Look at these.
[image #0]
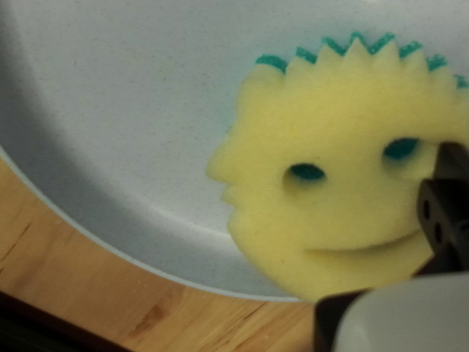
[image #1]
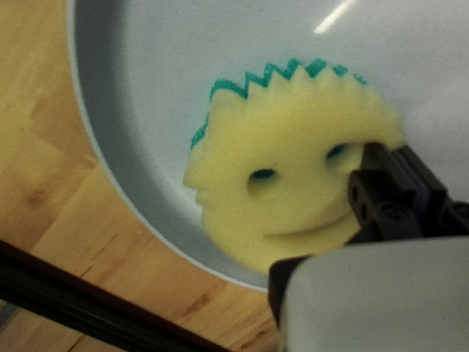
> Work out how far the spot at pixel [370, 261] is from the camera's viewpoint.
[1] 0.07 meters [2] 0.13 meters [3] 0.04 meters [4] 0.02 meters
[1]
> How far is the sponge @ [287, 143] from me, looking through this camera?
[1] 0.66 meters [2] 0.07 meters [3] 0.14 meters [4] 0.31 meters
[3]
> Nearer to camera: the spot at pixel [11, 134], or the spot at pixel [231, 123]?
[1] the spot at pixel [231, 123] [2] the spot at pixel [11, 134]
[1]
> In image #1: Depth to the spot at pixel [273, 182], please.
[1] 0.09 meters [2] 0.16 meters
[2]
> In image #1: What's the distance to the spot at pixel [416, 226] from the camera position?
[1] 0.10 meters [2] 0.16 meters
[1]
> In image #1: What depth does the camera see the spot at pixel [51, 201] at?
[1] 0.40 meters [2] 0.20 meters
[2]
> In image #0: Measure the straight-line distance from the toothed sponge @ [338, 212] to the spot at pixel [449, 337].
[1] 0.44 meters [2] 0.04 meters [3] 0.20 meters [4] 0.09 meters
[4]
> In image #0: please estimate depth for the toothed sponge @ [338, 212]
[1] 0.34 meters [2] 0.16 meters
[2]
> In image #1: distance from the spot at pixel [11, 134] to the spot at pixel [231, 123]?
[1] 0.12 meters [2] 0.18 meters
[1]
